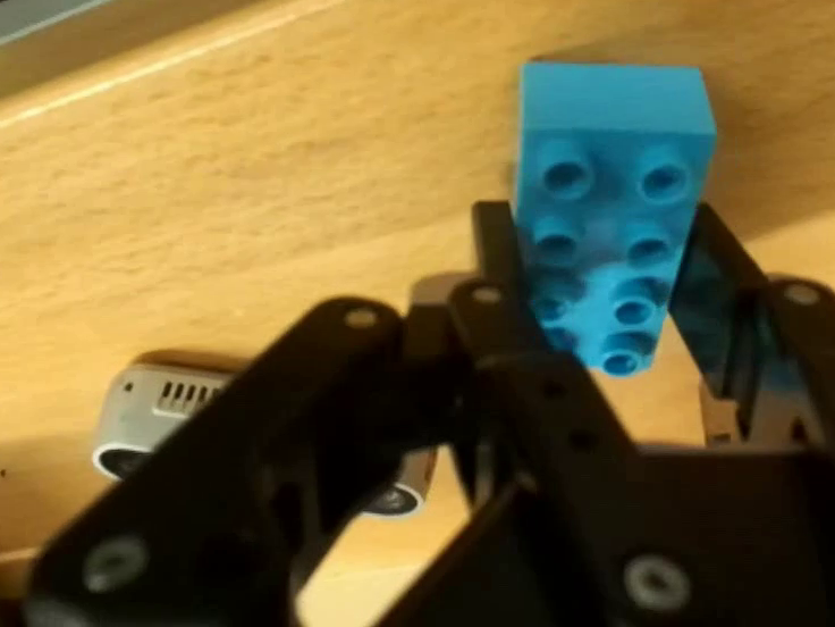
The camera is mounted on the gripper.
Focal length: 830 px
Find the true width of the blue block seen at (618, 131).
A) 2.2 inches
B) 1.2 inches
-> B
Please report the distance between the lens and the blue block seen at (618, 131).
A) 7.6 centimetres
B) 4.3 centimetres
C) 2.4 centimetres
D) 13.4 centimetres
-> D
